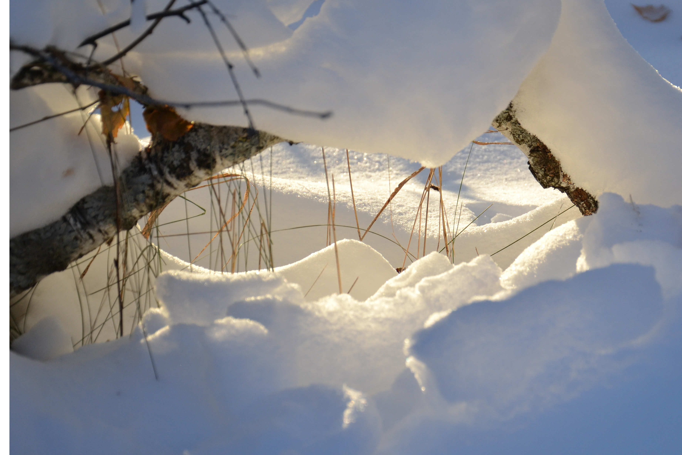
Q1. Determine whether the tree branch at pixel (x=134, y=197) or the bare twig at pixel (x=113, y=86) is closer to the camera.
A1. The bare twig.

Q2. Determine whether the surface at (x=120, y=10) or the surface at (x=675, y=98) is closer to the camera.
A2. The surface at (x=120, y=10).

Q3. What's the spatial distance between the tree branch at pixel (x=134, y=197) and the bare twig at pixel (x=113, y=86)?
A3. 0.199m.

